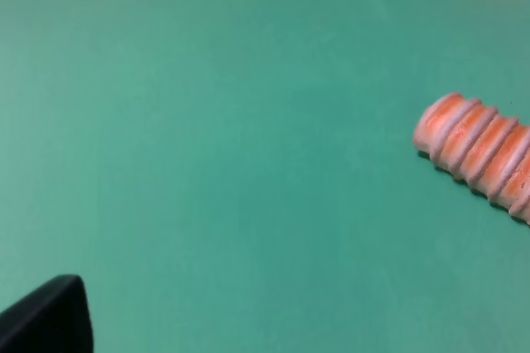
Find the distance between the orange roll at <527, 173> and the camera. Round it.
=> 14in
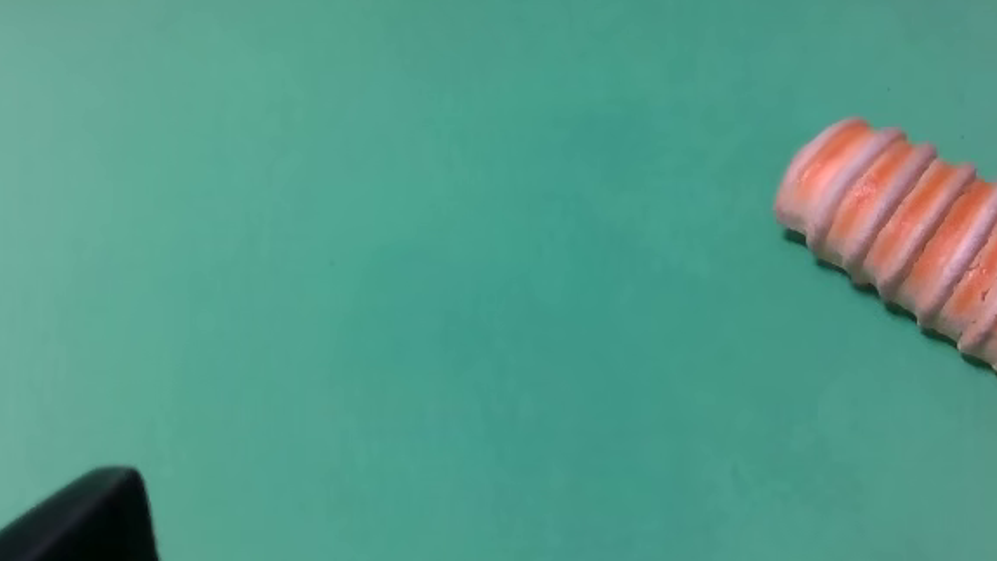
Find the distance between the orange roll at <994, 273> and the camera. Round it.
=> 14in
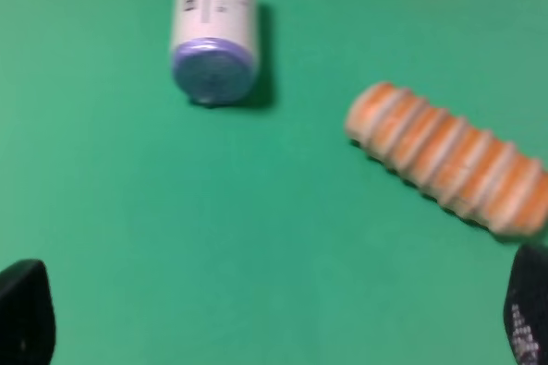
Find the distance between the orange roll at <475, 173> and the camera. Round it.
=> 14in
